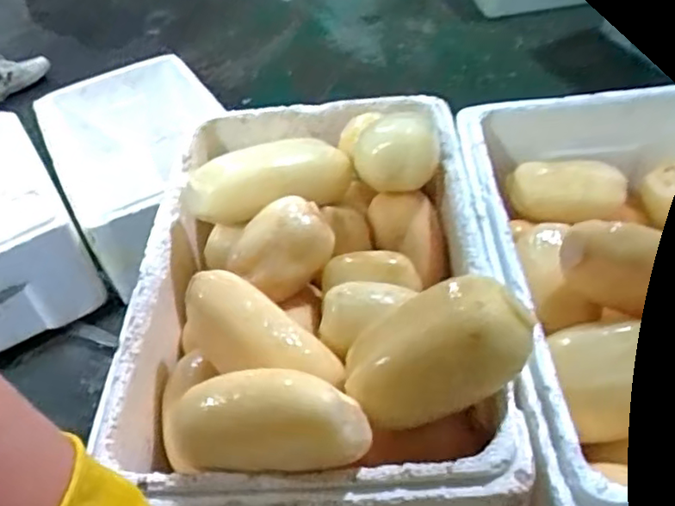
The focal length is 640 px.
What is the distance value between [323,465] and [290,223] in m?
0.22

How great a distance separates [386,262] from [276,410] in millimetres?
208

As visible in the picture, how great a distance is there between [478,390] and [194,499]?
0.19m

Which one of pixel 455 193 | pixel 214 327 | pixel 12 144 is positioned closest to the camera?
pixel 214 327

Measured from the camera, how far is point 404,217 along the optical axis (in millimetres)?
596

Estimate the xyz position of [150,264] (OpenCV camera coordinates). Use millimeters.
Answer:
(-164, 10, 559)

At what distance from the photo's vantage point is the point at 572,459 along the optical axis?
15.50 inches

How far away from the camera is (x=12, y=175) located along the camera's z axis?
124.9 cm

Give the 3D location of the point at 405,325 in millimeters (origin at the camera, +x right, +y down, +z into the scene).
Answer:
(44, 48, 418)

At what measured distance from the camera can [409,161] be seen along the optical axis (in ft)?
1.92

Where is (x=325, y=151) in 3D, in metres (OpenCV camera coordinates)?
(-0.011, -0.098, 0.613)

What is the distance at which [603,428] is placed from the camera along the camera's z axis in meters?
0.48

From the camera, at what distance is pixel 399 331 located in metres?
0.42

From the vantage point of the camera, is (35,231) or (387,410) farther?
(35,231)

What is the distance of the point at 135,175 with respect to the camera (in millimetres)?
1332

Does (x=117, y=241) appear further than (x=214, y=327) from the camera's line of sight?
Yes

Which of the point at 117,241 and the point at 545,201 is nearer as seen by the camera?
the point at 545,201

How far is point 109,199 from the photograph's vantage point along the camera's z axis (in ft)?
4.39

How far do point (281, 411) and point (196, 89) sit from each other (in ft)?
3.15

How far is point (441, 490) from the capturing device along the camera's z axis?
0.39 meters

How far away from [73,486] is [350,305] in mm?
297

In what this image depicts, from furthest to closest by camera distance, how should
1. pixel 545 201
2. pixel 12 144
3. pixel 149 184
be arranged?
pixel 149 184 > pixel 12 144 > pixel 545 201

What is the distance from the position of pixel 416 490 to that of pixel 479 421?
8.2 cm
